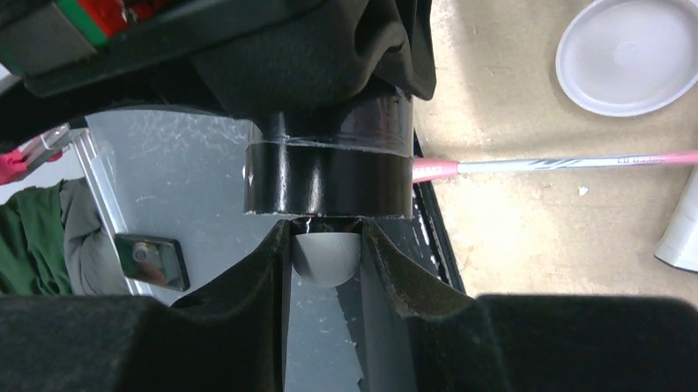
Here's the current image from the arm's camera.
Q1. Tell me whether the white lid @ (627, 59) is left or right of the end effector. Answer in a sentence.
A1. The answer is right.

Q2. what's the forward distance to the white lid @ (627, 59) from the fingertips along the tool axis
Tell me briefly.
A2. Close to 101 mm.

